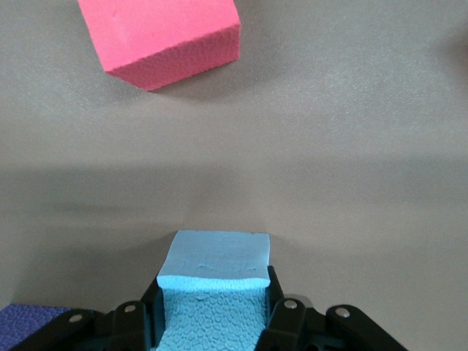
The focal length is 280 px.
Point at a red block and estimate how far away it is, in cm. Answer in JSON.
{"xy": [151, 43], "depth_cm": 11.1}
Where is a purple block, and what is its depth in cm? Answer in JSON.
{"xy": [20, 319], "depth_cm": 19.0}
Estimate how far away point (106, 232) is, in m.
0.18
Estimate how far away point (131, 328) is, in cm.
9.8
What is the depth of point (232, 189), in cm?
18.0
